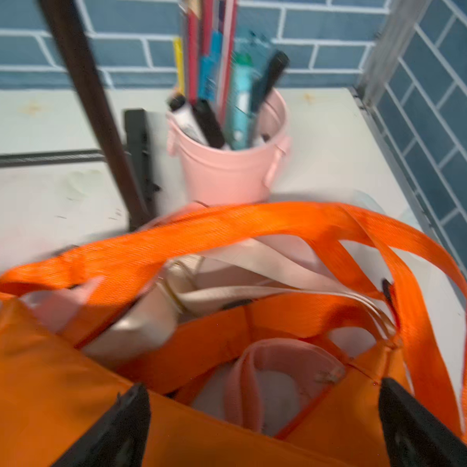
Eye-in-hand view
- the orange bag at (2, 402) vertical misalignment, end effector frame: Down: 35 mm
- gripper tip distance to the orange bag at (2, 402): 131 mm
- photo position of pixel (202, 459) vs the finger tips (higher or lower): Lower
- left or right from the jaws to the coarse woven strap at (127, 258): Left
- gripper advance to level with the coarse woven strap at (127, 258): 119 mm
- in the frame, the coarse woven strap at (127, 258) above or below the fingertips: Above
